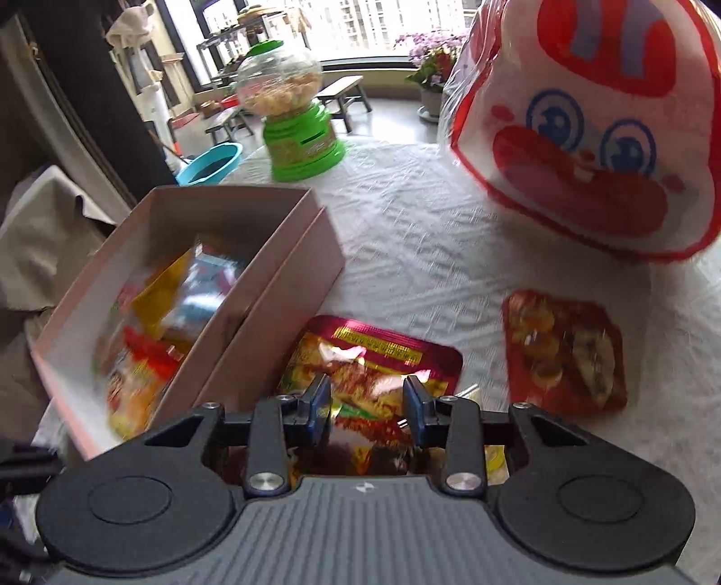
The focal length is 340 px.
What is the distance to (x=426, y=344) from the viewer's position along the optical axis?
0.563 ft

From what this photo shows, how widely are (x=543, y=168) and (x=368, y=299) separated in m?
0.142

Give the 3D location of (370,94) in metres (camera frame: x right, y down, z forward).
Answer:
(0.034, -1.342, 1.845)

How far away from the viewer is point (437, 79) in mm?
1322

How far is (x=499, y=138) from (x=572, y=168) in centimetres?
5.1

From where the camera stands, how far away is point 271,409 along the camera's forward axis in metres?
0.085

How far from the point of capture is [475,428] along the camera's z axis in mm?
75

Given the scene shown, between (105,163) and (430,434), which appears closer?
(430,434)

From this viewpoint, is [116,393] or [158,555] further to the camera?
[116,393]

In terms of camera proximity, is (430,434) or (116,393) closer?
(430,434)

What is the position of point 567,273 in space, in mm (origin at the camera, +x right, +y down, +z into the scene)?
(133, -20, 192)

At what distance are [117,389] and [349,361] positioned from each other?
17.8 centimetres

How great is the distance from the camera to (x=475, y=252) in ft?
0.718

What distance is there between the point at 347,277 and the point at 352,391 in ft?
0.316

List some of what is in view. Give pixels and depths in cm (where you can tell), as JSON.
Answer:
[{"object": "pink cardboard box", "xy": [252, 287], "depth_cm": 16.0}, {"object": "glossy red-and-gold foil packet", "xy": [377, 360]}]

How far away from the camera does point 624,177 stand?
143mm

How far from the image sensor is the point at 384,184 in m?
0.285

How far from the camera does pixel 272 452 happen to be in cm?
6.6
